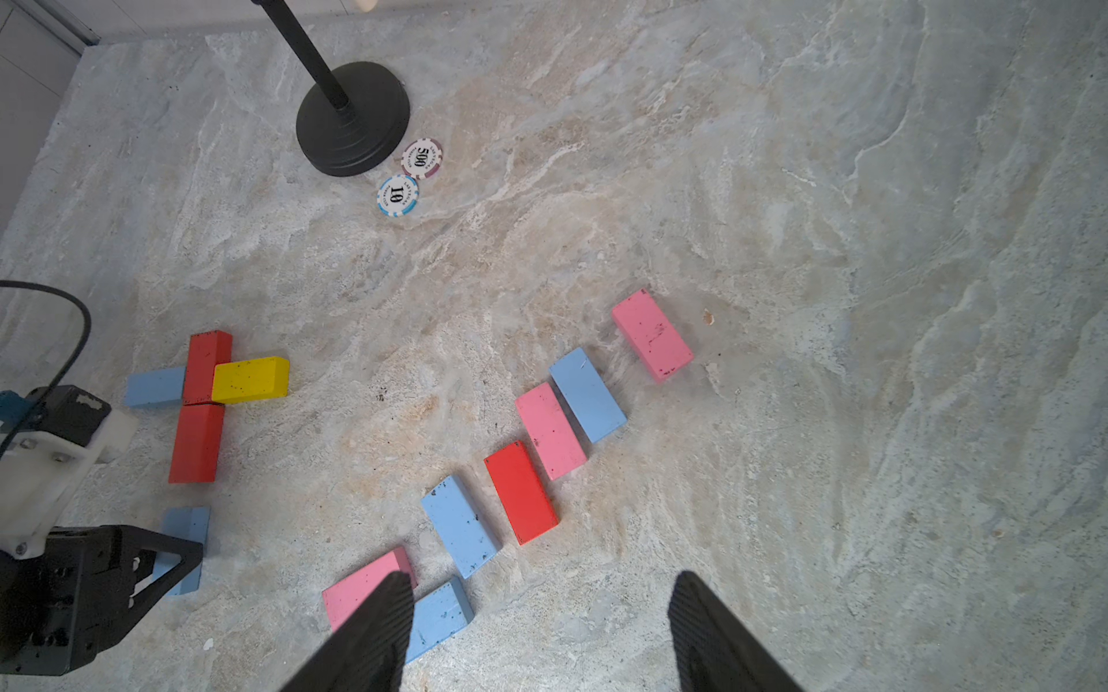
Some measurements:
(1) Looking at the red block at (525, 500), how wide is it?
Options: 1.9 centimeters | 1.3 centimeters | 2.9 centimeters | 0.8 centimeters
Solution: 2.9 centimeters
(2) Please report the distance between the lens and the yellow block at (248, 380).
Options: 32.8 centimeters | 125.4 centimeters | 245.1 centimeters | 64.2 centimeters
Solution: 32.8 centimeters
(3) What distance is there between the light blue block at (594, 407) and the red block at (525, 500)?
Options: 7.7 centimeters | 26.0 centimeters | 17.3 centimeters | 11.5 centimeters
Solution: 7.7 centimeters
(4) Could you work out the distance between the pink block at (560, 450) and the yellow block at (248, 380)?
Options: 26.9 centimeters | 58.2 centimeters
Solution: 26.9 centimeters
